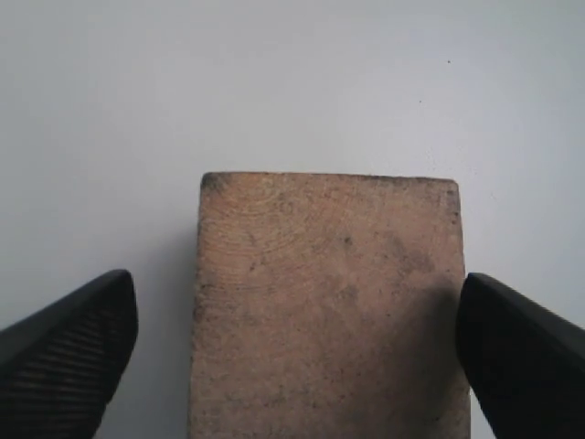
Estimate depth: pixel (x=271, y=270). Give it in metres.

About 0.129 m.

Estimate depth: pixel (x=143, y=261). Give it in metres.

About 0.206 m.

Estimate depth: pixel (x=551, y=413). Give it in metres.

About 0.081 m.

